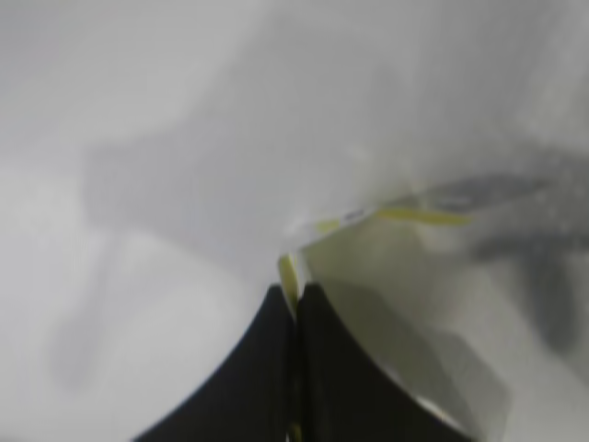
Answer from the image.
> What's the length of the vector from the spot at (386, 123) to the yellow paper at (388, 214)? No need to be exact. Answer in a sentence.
A straight line from the spot at (386, 123) to the yellow paper at (388, 214) would be 1 in long.
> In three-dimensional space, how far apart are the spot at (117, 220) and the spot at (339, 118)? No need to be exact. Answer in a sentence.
Measured point to point, the spot at (117, 220) and the spot at (339, 118) are 3 in apart.
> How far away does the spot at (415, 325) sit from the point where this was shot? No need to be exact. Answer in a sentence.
The depth of the spot at (415, 325) is 6 in.
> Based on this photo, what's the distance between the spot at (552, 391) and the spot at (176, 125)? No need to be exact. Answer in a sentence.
The real-world distance between the spot at (552, 391) and the spot at (176, 125) is approximately 6 in.
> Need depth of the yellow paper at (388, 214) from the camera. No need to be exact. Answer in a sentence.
The distance between the lens and the yellow paper at (388, 214) is 5 in.
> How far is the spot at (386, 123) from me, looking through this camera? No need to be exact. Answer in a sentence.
The z-distance from the camera to the spot at (386, 123) is 5 in.
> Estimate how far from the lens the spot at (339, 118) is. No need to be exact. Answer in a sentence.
From where the picture was taken, the spot at (339, 118) is about 5 in away.
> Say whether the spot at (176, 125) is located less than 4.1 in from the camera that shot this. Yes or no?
no
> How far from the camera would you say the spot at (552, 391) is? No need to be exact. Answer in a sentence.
The spot at (552, 391) appears at a camera distance of 6 in.
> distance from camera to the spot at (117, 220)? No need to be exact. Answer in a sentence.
From where the picture was taken, the spot at (117, 220) is about 6 in away.
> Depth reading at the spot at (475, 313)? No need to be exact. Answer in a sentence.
The distance from the camera to the spot at (475, 313) is 5 in.
